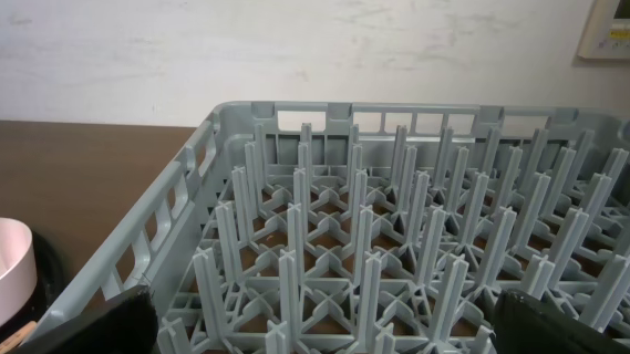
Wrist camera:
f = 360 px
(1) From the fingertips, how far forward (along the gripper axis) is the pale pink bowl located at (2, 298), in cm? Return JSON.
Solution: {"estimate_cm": 13.2}
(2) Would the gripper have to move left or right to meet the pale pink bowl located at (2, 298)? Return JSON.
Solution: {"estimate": "left"}
